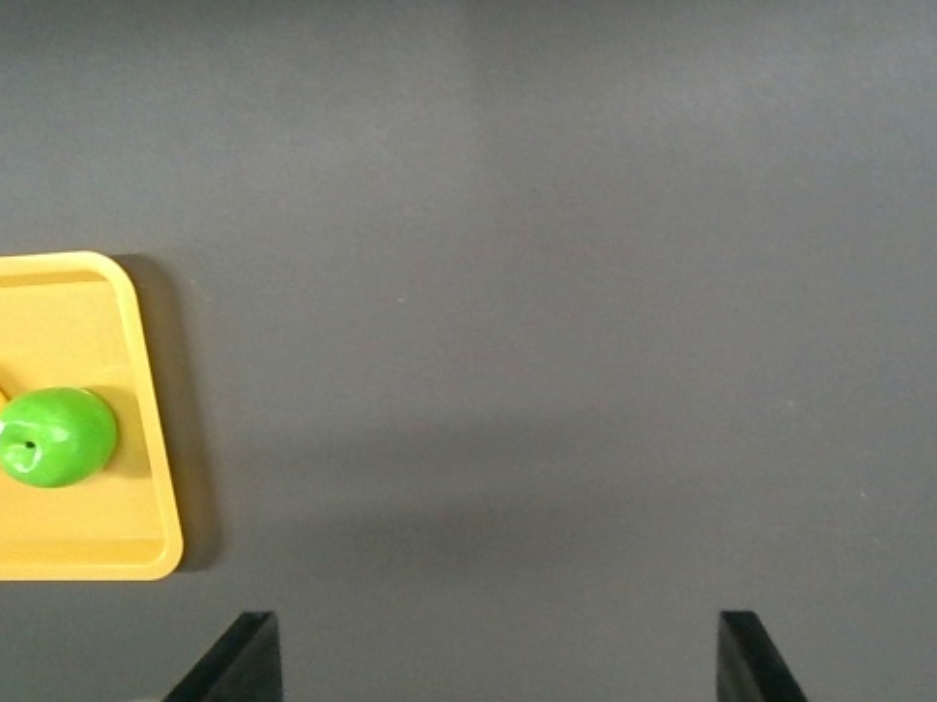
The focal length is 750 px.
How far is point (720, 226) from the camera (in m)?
0.507
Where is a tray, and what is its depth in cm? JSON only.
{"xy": [33, 323], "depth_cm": 58.9}
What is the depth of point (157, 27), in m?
0.527
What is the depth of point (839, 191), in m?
0.492
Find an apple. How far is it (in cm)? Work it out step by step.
Location: (54, 434)
Endpoints: (53, 388), (53, 486)
Span in pixels = 486 - 388 = 98 px
Actual span ≈ 7.4 cm
Distance from the camera = focal length · actual span / span in pixels = 750 · 7.4 / 98 = 56.6 cm
